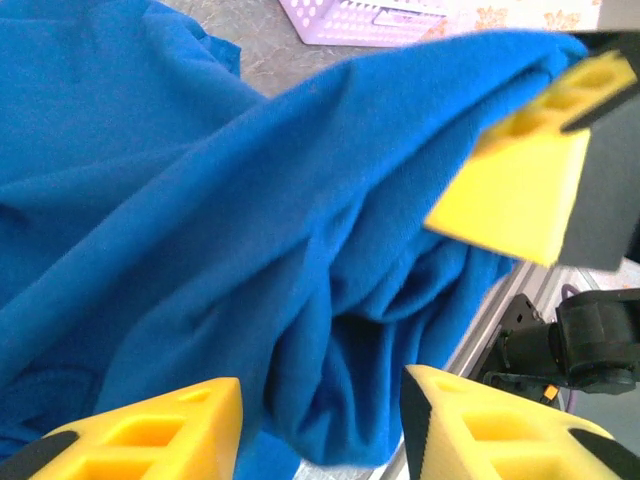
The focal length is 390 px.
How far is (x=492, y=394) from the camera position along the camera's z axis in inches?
2.94

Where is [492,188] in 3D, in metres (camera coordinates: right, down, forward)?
(0.043, -0.013, 0.095)

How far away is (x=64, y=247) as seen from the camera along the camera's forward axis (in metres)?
0.226

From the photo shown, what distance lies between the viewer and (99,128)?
0.898 feet

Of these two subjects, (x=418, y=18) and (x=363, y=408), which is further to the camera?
(x=418, y=18)

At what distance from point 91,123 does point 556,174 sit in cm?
28.9

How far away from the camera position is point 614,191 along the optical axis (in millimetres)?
97

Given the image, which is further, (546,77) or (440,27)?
(440,27)

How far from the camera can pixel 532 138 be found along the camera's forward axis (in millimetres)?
91

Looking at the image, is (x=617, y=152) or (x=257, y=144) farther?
(x=257, y=144)

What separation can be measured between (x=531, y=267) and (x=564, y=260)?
52.6cm

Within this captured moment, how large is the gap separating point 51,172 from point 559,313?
1.461ft

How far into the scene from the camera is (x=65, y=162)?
0.254 meters

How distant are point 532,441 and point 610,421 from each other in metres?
0.620

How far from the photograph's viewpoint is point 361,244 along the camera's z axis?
105mm

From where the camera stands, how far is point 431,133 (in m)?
0.094

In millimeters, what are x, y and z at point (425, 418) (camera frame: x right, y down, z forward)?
(21, 34, 75)
